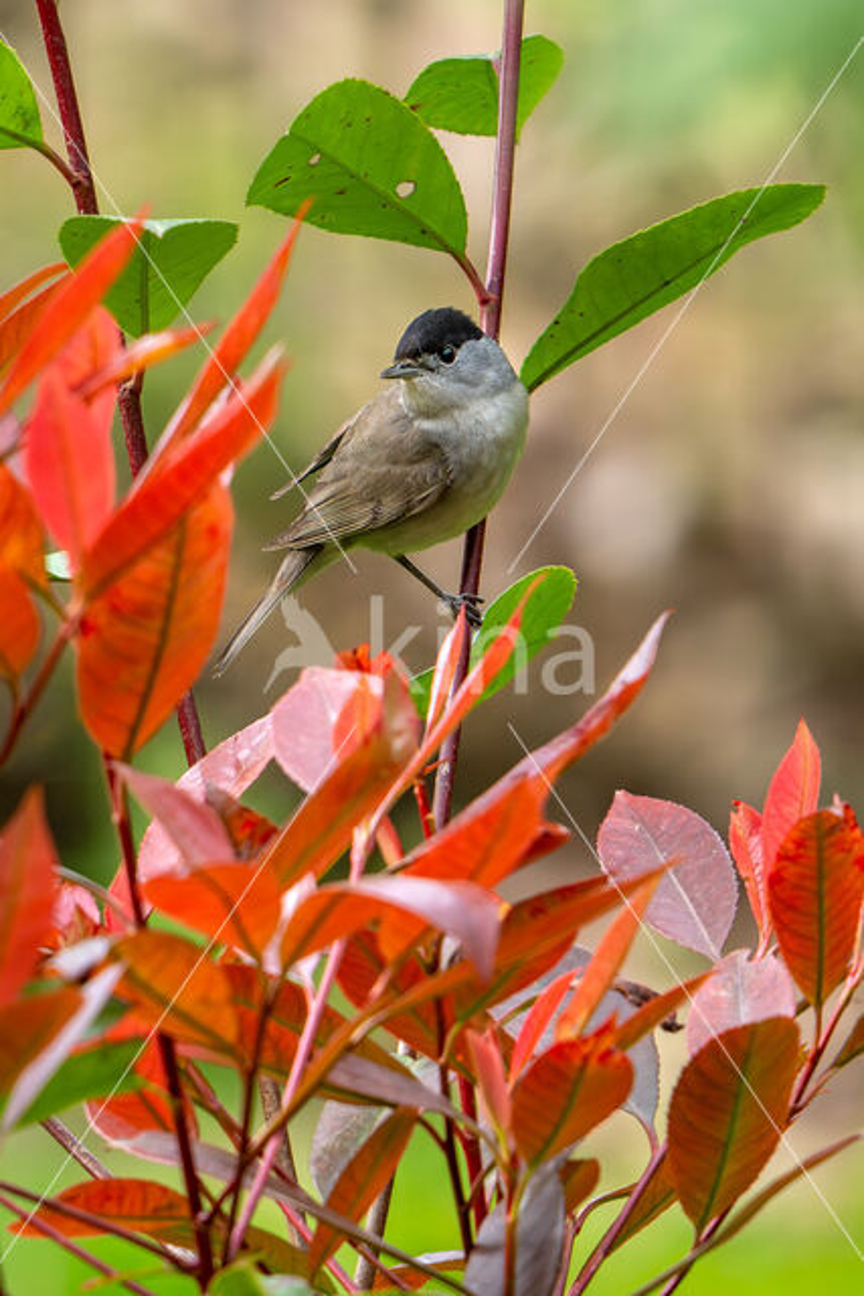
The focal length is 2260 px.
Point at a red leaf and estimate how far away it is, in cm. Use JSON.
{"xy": [527, 790], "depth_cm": 54.5}
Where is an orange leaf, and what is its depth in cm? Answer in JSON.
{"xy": [154, 628], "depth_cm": 55.1}
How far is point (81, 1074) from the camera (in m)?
0.56
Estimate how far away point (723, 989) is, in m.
0.61
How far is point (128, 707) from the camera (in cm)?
55.3
